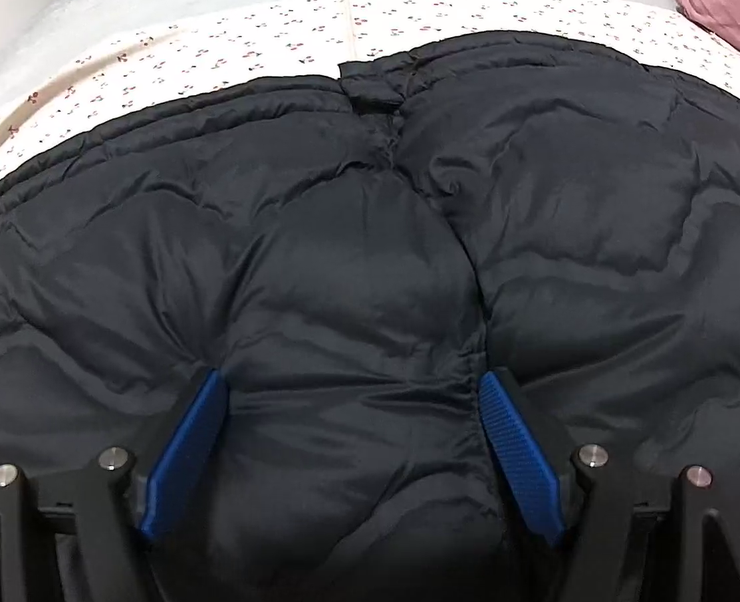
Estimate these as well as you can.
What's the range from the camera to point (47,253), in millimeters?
Around 142 millimeters.
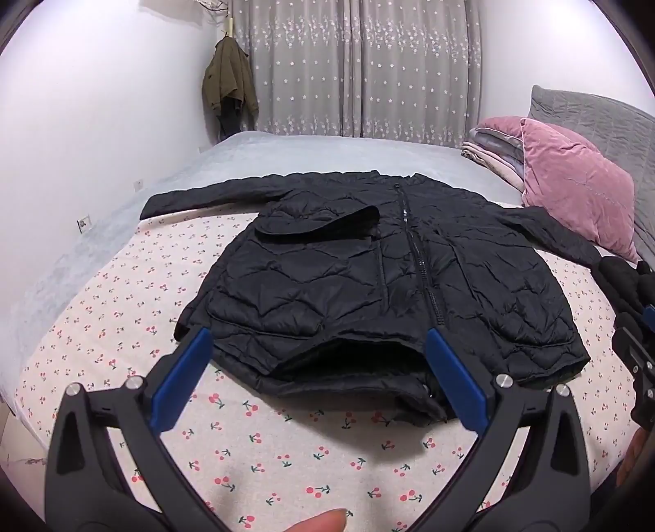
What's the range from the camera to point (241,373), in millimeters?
Around 199 millimeters.
